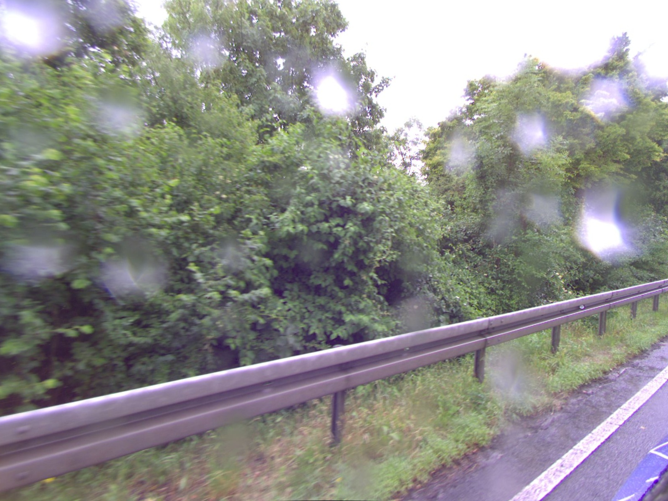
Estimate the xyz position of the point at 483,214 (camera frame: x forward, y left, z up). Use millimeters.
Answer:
(8892, -3204, 735)

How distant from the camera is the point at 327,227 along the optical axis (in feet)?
15.2

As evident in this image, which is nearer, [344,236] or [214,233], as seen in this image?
[214,233]

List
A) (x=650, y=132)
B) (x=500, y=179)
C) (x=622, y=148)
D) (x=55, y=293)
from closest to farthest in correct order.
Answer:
(x=55, y=293), (x=500, y=179), (x=622, y=148), (x=650, y=132)

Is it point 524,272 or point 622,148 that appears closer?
point 524,272

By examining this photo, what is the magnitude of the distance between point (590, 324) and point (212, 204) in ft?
21.8

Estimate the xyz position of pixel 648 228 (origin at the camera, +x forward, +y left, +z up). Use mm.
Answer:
(14773, -11141, 730)

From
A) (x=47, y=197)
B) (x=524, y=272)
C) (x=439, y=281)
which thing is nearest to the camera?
(x=47, y=197)

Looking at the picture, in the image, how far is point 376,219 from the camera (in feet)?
14.6

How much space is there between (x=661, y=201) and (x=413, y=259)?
62.6ft

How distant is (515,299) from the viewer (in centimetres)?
792

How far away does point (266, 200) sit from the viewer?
5173 mm

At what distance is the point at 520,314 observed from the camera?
26.4 ft

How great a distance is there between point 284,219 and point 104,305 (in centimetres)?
186

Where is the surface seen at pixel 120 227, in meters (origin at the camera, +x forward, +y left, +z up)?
(3.40, 1.76, 0.18)

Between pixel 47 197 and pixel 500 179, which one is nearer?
pixel 47 197

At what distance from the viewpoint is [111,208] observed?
3.60 meters

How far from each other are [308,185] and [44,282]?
9.06ft

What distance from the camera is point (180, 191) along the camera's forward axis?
174 inches

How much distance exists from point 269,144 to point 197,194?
1.07 metres

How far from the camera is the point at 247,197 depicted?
175 inches

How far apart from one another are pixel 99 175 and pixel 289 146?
2571mm

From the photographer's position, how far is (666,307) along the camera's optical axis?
9.70 m
